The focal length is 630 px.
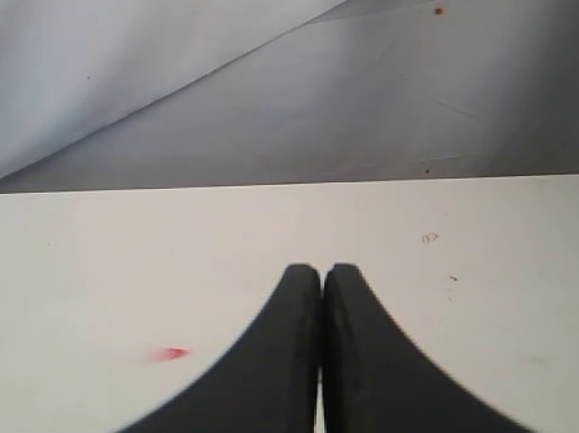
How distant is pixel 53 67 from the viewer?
92.5cm

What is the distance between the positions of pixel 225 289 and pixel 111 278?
0.11 metres

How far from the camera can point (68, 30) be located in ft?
2.93

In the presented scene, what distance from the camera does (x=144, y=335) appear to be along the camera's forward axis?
1.614 feet

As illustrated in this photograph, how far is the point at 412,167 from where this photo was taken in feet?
3.21

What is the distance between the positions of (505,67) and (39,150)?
2.340 feet

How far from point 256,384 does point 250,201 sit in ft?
1.98

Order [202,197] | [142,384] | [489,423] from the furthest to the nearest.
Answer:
[202,197] → [142,384] → [489,423]

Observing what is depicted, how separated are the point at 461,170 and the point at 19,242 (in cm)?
63.1

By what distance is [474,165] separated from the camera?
0.96 metres

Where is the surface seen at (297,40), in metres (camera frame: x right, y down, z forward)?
(0.012, -0.251, 0.889)

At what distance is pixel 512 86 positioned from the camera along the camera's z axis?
891 mm

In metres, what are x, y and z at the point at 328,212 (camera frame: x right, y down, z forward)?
(0.040, -0.004, 0.641)

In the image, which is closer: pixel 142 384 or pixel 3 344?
pixel 142 384

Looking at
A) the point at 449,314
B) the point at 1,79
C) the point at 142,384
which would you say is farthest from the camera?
the point at 1,79

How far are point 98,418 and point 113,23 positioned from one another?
622 mm

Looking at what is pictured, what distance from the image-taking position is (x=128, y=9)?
872 millimetres

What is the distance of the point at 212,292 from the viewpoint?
0.54m

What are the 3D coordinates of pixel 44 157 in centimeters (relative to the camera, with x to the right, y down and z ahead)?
(-38.8, -9.5, 102.2)

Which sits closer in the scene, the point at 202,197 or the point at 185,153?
the point at 202,197

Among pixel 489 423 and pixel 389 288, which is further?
pixel 389 288

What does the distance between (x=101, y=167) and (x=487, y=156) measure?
606 millimetres

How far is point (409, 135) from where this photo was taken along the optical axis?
3.115 ft
